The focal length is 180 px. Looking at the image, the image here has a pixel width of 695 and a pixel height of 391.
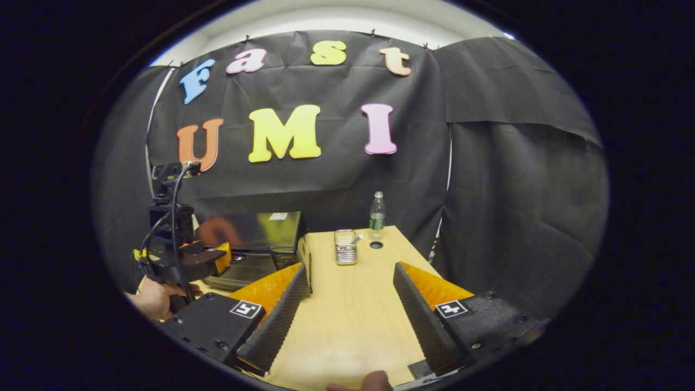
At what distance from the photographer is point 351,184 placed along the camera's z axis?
0.837 meters

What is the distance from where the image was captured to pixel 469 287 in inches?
27.73

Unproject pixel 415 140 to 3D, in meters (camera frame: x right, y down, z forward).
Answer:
(0.359, -0.366, 0.847)

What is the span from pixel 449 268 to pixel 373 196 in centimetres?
73.9

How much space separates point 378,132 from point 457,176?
527 millimetres

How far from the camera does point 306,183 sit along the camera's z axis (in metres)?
0.799

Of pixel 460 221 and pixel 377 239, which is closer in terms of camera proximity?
pixel 377 239

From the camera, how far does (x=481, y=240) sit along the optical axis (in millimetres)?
685

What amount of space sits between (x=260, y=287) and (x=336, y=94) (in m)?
0.905

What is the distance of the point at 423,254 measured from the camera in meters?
1.074

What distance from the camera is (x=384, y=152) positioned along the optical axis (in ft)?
2.656

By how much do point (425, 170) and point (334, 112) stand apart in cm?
60.2

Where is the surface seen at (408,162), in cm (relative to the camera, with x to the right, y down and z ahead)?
(31.2, -22.5, 86.3)

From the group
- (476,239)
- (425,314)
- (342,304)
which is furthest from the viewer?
(476,239)

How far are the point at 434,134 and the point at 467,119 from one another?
9.19 inches

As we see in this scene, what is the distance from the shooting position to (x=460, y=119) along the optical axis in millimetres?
723

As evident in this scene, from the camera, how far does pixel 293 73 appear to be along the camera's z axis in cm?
62.1

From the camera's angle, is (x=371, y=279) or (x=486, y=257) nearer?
(x=371, y=279)

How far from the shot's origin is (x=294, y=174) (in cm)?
77.8

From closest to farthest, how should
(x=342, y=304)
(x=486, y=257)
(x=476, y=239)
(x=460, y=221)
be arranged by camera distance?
(x=342, y=304) < (x=486, y=257) < (x=476, y=239) < (x=460, y=221)

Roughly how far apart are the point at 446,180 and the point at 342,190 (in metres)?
0.638

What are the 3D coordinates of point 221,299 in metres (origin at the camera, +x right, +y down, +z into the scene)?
(-0.074, 0.066, 0.063)

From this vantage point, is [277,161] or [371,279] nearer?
[371,279]
